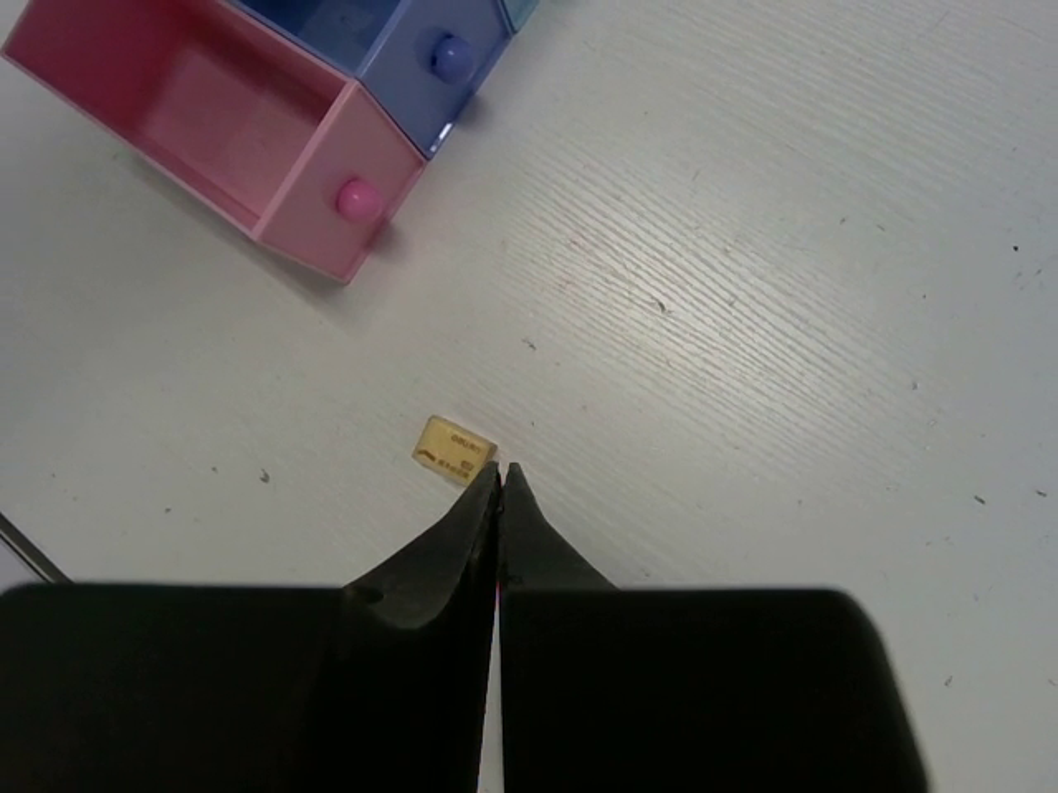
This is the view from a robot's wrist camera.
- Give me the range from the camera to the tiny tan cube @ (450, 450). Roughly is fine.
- Approx. 30 cm.
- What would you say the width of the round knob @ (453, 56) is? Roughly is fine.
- Approx. 2 cm.
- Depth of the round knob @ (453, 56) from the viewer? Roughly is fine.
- Approx. 28 cm.
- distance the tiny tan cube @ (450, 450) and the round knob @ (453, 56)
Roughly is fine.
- Approx. 17 cm.
